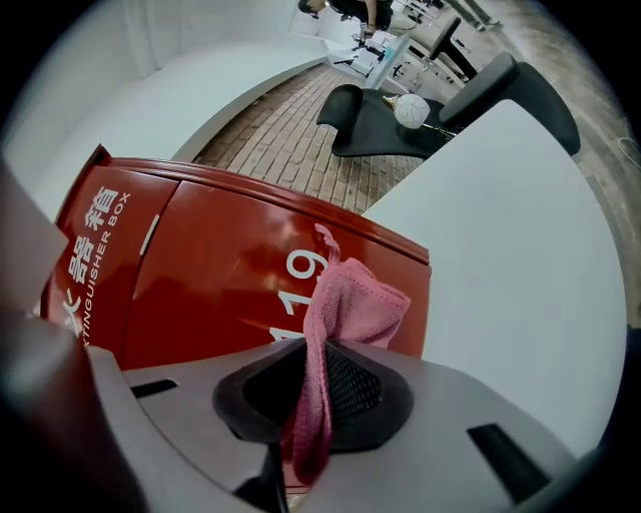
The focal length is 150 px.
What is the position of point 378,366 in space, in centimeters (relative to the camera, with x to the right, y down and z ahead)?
(3.0, 5.0, 6.3)

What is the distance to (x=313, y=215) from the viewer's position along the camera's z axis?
0.134 metres

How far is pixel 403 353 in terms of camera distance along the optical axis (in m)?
0.131

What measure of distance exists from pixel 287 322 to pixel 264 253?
0.055 m

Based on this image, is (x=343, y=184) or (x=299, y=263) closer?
(x=299, y=263)

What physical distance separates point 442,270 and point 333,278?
16.6 cm

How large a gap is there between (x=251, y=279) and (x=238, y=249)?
25 millimetres

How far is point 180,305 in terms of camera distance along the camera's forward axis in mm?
88

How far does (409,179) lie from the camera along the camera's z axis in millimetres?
270

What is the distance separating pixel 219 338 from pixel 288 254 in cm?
8.2

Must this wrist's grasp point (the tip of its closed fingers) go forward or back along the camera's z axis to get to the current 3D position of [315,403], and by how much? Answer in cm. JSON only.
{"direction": "back", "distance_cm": 2.2}

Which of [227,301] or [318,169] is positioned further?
[318,169]

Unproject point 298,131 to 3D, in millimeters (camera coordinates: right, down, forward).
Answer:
(-101, -745, 683)

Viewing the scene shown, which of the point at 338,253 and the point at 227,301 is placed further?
the point at 338,253

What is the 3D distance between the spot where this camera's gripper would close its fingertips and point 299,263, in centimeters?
5.7

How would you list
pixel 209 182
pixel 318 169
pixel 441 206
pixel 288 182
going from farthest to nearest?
pixel 318 169
pixel 288 182
pixel 441 206
pixel 209 182

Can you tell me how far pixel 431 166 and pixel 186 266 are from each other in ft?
1.245

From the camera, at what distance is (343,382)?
0.249ft

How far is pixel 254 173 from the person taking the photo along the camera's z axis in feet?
1.836

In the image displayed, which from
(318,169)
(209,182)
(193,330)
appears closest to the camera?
(193,330)

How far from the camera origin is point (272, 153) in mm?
605

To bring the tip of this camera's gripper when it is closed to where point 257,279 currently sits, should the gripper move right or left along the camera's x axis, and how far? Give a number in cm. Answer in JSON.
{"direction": "left", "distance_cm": 3.7}

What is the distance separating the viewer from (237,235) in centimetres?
11.1

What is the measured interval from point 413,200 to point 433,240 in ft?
0.344

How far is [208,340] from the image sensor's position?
0.090 metres

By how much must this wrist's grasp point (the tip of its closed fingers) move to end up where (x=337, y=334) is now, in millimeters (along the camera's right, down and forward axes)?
(23, 1, 5)

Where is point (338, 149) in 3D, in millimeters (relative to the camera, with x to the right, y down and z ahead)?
(96, -529, 594)
